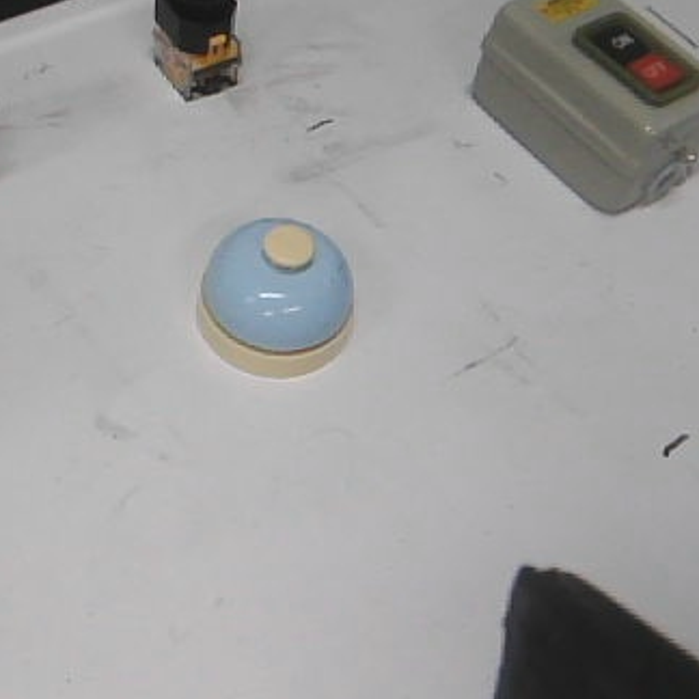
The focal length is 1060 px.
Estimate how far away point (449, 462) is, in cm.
40.1
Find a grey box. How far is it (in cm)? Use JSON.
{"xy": [620, 128], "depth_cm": 44.5}
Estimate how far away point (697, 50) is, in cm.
54.7
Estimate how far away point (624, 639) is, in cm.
9.4
